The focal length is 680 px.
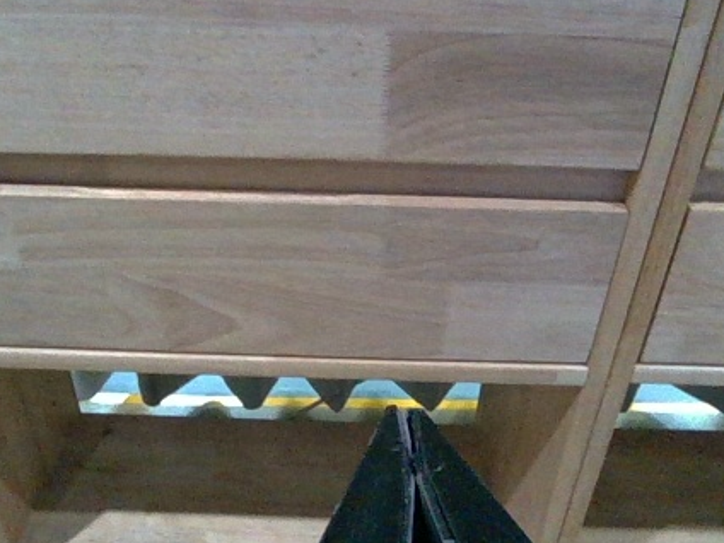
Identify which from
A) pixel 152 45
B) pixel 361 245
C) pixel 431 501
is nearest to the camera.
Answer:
pixel 431 501

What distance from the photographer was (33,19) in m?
0.380

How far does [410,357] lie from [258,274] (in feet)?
0.430

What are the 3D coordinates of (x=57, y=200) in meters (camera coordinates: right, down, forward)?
(-0.199, -0.046, 0.439)

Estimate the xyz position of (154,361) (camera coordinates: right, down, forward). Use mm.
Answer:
(-157, 68, 509)

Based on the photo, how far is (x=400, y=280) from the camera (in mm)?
474

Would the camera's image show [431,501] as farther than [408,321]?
No

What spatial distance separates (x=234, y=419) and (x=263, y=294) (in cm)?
52.2

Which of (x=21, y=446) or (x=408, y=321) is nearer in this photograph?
(x=408, y=321)

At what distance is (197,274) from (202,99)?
0.408 ft

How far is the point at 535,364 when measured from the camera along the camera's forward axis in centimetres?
52.0

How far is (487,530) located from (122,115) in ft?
1.287

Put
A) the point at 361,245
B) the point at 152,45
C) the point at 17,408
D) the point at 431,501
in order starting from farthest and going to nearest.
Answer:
the point at 17,408 > the point at 361,245 > the point at 152,45 > the point at 431,501

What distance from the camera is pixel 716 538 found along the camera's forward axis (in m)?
0.811

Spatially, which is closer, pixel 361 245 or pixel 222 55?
pixel 222 55

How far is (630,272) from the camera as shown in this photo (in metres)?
0.474

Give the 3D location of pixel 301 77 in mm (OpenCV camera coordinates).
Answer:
(-36, -113, 399)

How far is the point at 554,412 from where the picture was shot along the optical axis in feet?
1.975

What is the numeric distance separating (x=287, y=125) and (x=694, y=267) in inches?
11.57

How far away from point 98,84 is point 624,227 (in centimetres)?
34.4

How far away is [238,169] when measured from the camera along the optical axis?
44.1 centimetres

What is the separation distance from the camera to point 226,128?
41.5cm

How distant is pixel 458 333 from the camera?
501 mm
